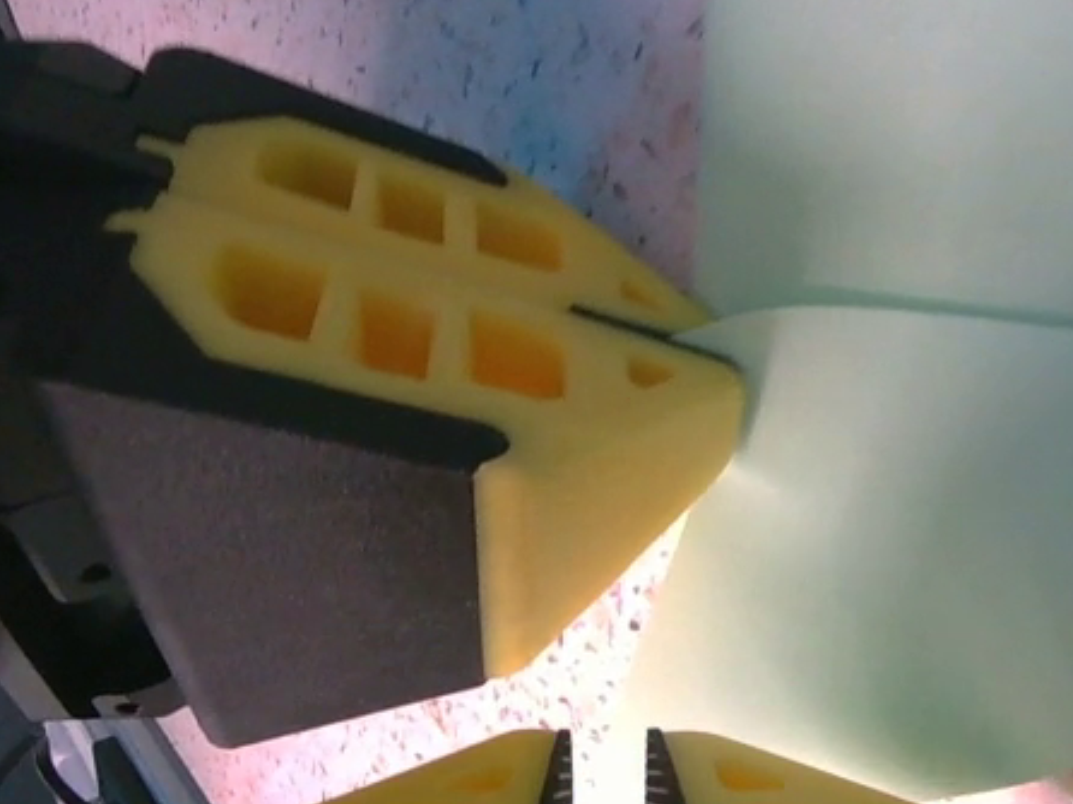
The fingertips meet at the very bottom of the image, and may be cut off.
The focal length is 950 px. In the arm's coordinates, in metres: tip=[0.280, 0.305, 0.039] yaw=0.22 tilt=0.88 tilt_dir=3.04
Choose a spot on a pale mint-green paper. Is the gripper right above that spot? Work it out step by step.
Pale mint-green paper: at (989, 554)
Spot straight below the gripper: (805, 677)
Offset right in the image ~ 0.022 m
Offset up in the image ~ 0.021 m
Image right, in the arm's axes = (cos(yaw), sin(yaw)) = (cos(0.22), sin(0.22)) = (0.976, 0.218)
Image up, in the arm's axes = (-sin(yaw), cos(yaw)) = (-0.218, 0.976)
Move = offset right * image right + offset up * image up = 0.022 * (0.976, 0.218) + 0.021 * (-0.218, 0.976) = (0.017, 0.025) m
New position = tip + move = (0.280, 0.305) + (0.017, 0.025) = (0.297, 0.330) m
Length of the move = sqrt(0.017**2 + 0.025**2) = 0.030 m
Lined up (within 0.02 m)? 0.030 >= 0.02, so no
